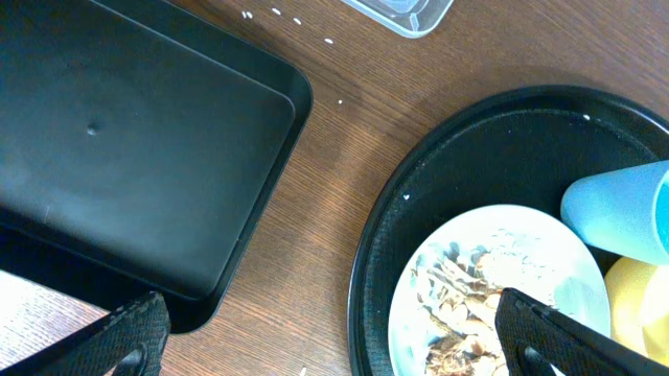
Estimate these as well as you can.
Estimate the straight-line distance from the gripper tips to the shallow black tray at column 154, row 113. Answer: 21.8 cm.
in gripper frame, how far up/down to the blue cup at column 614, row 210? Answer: Down: 4.6 cm.
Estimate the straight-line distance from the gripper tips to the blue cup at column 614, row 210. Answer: 24.4 cm.
